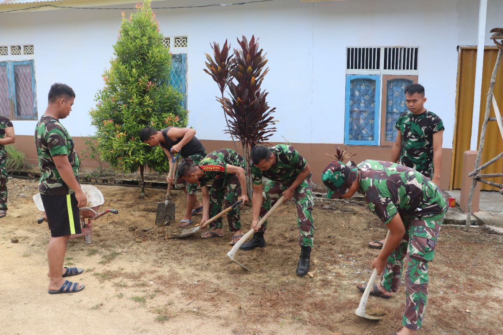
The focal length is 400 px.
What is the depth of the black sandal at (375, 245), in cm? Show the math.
Edges: (367, 244), (383, 245)
True size ≈ 18.2 cm
Size in pixels = √((383 − 367)² + (245 − 244)²) = 16 px
Distance = focal length × true size / size in pixels = 400 × 18.2 / 16 = 455.0 cm
